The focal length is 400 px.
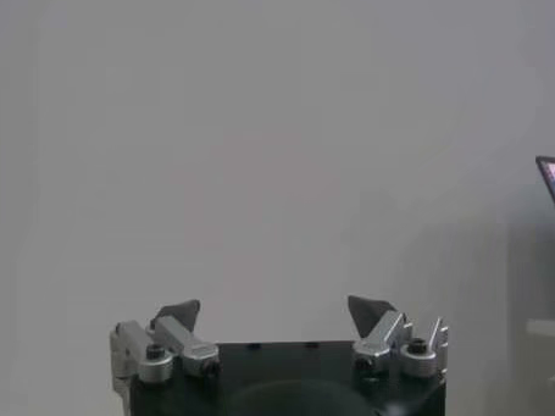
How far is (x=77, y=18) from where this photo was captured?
588mm

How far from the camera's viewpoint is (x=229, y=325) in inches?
22.37

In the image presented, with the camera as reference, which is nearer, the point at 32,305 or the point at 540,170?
the point at 32,305

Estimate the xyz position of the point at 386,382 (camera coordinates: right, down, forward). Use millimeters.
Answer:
(41, 66, 151)

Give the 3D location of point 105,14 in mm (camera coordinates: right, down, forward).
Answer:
(-257, -289, 597)

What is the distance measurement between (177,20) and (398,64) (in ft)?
1.233

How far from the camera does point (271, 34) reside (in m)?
0.653

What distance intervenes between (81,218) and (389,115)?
512 millimetres

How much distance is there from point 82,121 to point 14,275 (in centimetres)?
23.4

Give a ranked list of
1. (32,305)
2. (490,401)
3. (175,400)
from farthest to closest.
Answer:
(490,401)
(32,305)
(175,400)

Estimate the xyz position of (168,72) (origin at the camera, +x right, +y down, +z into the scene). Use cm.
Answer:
(-16.5, -20.5, 61.1)

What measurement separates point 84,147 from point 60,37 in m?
0.166

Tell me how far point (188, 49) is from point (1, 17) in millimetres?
264

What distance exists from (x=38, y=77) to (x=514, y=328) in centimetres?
83.0

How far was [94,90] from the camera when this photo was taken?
586mm

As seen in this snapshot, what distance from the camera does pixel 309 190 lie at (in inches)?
24.81

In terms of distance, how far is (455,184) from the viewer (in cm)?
68.8

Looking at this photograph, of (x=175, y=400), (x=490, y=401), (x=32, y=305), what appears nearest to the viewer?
(x=175, y=400)

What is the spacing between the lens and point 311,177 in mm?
635

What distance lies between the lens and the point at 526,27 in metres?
0.793

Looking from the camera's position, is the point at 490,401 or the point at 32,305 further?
the point at 490,401

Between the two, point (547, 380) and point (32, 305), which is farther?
point (547, 380)

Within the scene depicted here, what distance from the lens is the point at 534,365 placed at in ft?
2.124
